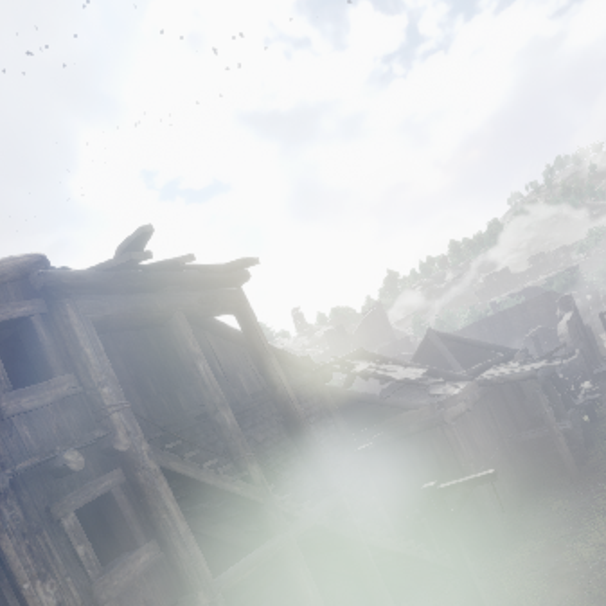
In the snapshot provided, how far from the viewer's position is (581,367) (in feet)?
111

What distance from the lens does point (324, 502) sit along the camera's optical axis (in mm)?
11987

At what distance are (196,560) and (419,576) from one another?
33.8ft

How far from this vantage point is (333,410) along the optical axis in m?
18.0

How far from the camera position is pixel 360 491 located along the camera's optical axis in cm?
1721

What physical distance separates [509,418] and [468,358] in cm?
815

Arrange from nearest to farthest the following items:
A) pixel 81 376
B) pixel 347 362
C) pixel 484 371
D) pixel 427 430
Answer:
pixel 81 376
pixel 427 430
pixel 347 362
pixel 484 371

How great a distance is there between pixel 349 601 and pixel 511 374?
12562 mm

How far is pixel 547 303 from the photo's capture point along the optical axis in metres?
62.1

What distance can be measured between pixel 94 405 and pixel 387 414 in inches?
538

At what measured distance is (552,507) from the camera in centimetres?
1972

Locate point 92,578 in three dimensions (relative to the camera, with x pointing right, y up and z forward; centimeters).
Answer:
(-286, -375, 743)

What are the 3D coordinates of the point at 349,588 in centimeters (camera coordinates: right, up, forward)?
(128, -787, 1460)

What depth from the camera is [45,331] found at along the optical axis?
8.98 metres

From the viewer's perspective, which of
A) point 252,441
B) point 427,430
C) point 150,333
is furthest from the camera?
point 427,430

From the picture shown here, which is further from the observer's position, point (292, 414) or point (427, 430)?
point (427, 430)

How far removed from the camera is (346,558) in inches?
556

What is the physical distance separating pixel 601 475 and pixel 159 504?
19.4 metres

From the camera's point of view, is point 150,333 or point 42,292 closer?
point 42,292

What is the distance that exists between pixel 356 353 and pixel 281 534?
1552 centimetres

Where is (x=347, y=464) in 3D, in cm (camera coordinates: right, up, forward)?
(141, -509, 1723)

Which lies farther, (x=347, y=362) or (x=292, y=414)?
(x=347, y=362)

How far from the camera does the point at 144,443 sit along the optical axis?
29.9 ft
